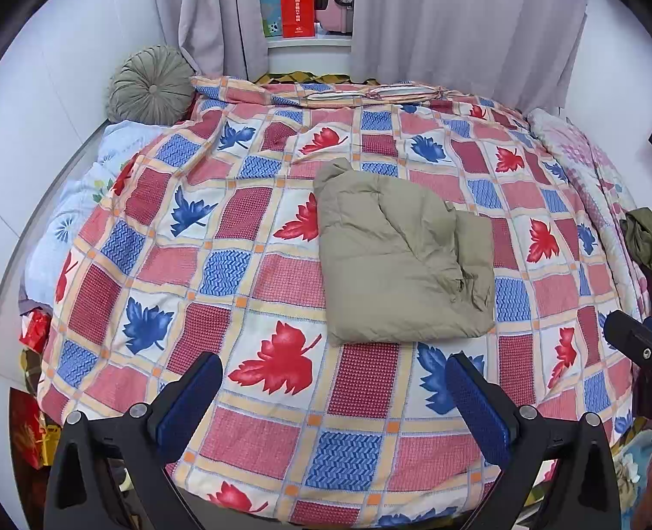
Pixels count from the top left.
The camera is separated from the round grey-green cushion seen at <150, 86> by 620 mm.
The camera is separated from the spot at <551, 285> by 447 mm.
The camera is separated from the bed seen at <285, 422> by 351 mm.
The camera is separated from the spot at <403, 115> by 728 mm.
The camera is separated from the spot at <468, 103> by 776 mm.
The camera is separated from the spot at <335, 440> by 335 mm.
